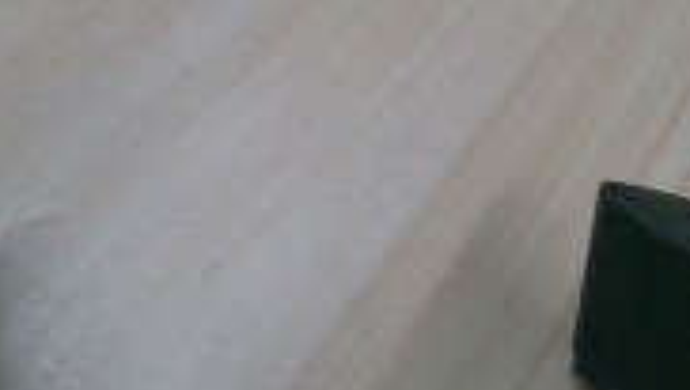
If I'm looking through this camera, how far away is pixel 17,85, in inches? Around 4.4 in.
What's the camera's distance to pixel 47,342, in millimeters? Around 96 mm.
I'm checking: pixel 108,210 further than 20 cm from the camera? No.
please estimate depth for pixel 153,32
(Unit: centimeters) Around 12.1 cm.
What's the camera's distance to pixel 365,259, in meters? Around 0.110 m.
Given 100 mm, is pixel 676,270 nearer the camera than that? Yes.
